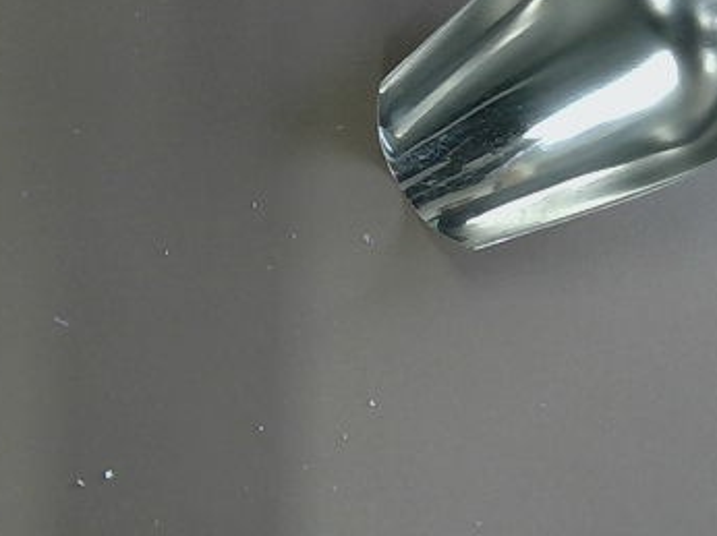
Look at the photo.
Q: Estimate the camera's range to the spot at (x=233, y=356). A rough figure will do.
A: 37 cm
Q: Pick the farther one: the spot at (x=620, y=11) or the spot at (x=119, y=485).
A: the spot at (x=119, y=485)
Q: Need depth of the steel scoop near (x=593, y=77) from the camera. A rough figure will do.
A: 32 cm
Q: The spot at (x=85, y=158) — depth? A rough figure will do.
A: 37 cm
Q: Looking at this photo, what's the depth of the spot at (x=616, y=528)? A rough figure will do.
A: 36 cm
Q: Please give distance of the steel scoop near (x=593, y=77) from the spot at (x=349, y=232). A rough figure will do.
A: 11 cm
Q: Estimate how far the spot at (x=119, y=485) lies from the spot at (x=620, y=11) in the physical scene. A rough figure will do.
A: 25 cm
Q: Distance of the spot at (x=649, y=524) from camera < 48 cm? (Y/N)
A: Y
